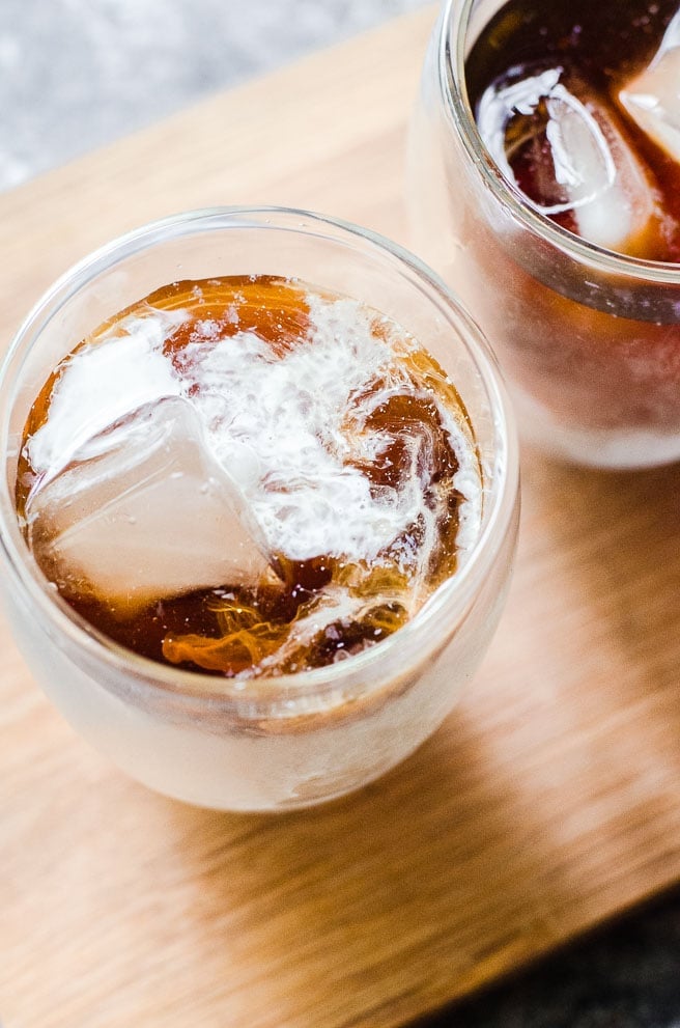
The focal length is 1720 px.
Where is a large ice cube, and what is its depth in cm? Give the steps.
Location: (144, 514)
Opposite edges: (28, 522), (244, 507)
Size in pixels = sqrt((244 - 28)^2 + (522 - 507)^2) = 217 px
True size ≈ 3.4 cm
Depth = focal length * true size / size in pixels = 1720 * 3.4 / 217 = 26.9 cm
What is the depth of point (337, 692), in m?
0.256
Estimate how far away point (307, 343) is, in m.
0.296
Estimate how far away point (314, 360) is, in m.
0.294
